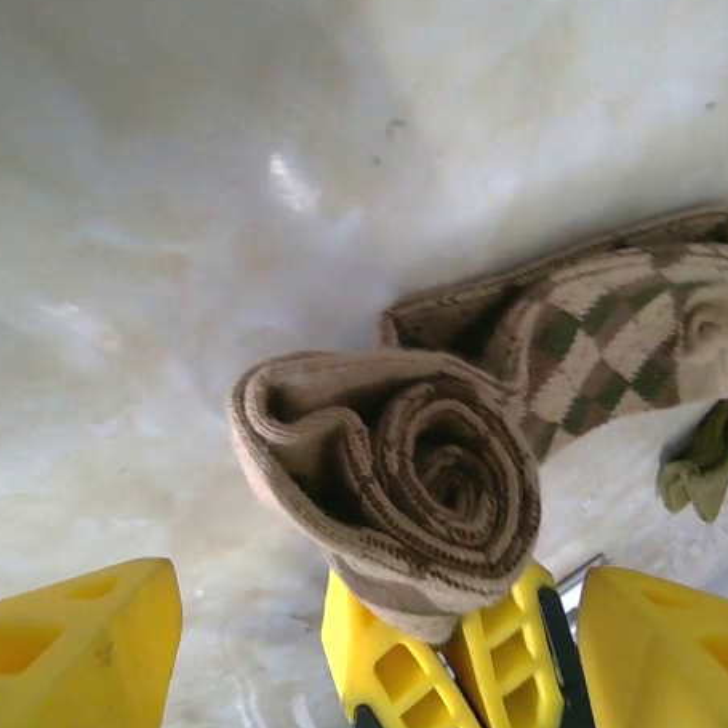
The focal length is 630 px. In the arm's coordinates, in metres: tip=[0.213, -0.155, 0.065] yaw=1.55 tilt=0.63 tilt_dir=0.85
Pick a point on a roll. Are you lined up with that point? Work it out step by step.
Roll: pixel (426, 472)
Spot straight below the gripper: (319, 487)
Offset right in the picture ~ 0.018 m
Offset up in the picture ~ -0.004 m
Picture right, in the arm's axes = (cos(yaw), sin(yaw)) = (cos(1.55), sin(1.55)) = (0.021, 1.000)
Picture up, in the arm's axes = (-sin(yaw), cos(yaw)) = (-1.000, 0.021)
Move = offset right * picture right + offset up * picture up = 0.018 * (0.021, 1.000) + (-0.004) * (-1.000, 0.021) = (0.004, 0.018) m
Goal = tip + move = (0.213, -0.155) + (0.004, 0.018) = (0.217, -0.137) m
Distance to move = sqrt(0.004**2 + 0.018**2) = 0.018 m
Lined up (within 0.02 m)? 0.018 < 0.02, so yes
